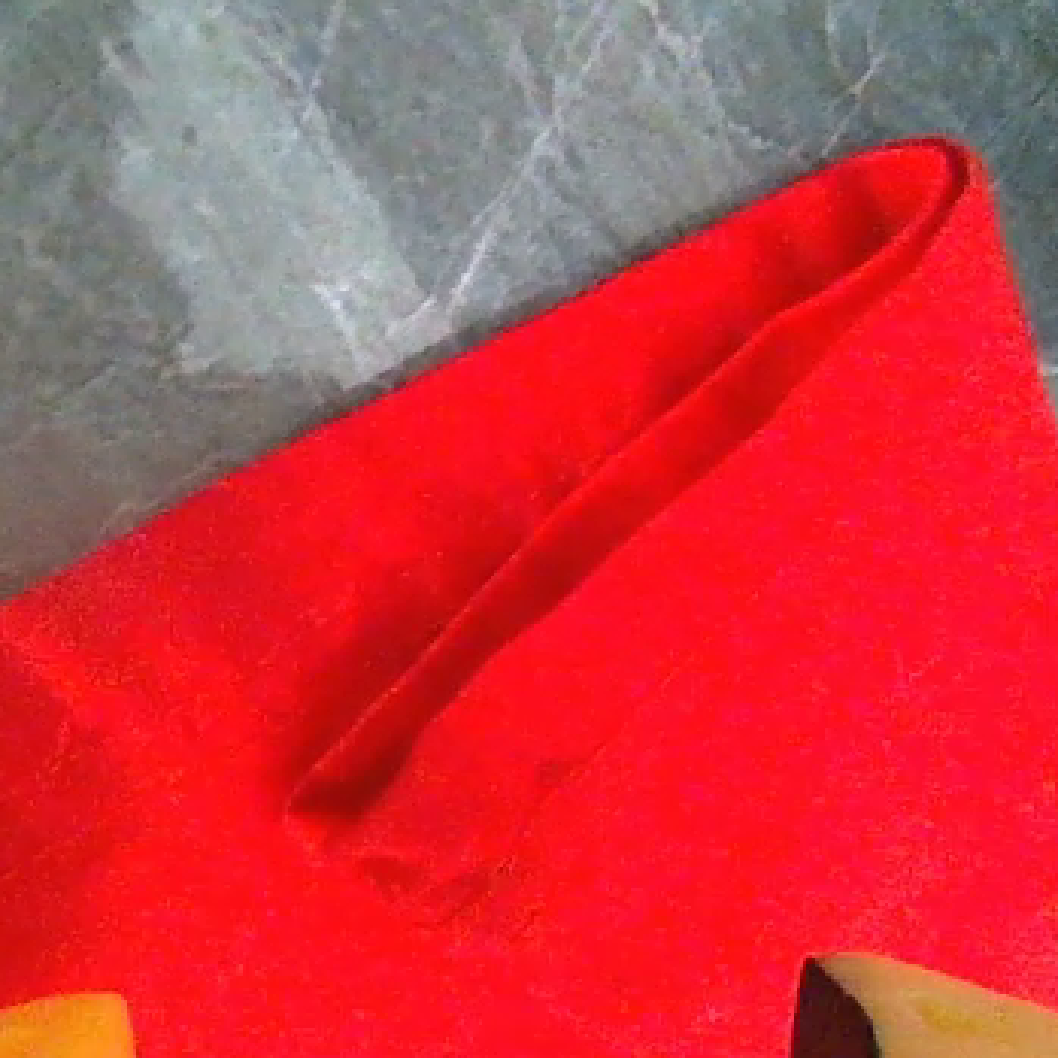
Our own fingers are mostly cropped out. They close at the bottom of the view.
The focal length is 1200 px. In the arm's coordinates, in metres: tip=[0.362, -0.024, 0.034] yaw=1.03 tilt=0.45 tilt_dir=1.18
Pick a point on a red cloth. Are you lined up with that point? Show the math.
Red cloth: pixel (659, 659)
Going straight down, the gripper lands at: (378, 895)
Error right in the picture ~ 0.029 m
Error up in the picture ~ 0.018 m
Picture right, in the arm's axes = (cos(yaw), sin(yaw)) = (cos(1.03), sin(1.03)) = (0.515, 0.857)
Picture up, in the arm's axes = (-sin(yaw), cos(yaw)) = (-0.857, 0.515)
Move = error right * picture right + error up * picture up = 0.029 * (0.515, 0.857) + 0.018 * (-0.857, 0.515) = (0.000, 0.034) m
Goal = tip + move = (0.362, -0.024) + (0.000, 0.034) = (0.362, 0.010) m
Length of the move = sqrt(0.000**2 + 0.034**2) = 0.034 m
Lined up (within 0.02 m)? 0.034 >= 0.02, so no
